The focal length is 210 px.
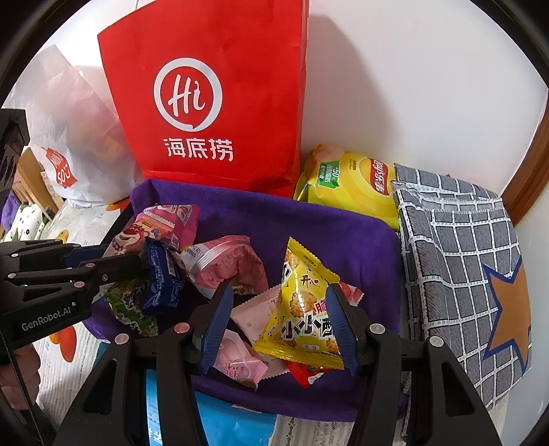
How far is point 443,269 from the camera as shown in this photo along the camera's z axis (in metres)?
0.182

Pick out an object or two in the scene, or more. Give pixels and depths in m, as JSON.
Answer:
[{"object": "yellow chips bag", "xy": [349, 185], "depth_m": 0.248}, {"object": "pink peach packet", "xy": [240, 363], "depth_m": 0.136}, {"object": "yellow snack packet", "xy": [302, 308], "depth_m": 0.128}, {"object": "grey checked cloth", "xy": [460, 247], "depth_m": 0.206}, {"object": "red Hi paper bag", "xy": [213, 96], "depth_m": 0.159}]

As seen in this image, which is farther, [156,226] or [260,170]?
[260,170]

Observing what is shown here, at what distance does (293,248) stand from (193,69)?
18.1 cm

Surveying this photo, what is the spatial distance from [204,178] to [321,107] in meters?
0.187

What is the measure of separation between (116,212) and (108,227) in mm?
31

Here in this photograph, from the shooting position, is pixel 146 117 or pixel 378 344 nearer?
pixel 378 344

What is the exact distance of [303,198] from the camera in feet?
0.825

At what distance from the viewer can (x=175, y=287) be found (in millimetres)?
149

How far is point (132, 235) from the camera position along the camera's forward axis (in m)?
0.144

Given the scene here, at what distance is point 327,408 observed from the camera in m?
0.119

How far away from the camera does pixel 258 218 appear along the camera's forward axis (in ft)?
0.825

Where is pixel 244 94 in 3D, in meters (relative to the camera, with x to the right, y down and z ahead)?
(-0.030, -0.121, 0.154)

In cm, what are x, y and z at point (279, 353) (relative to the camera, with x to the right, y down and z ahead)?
(0.0, 8.6, 13.5)

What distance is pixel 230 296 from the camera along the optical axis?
0.109 m

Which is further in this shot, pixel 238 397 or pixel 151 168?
pixel 151 168

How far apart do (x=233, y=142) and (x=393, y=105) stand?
0.738 ft

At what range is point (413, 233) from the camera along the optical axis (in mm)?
183
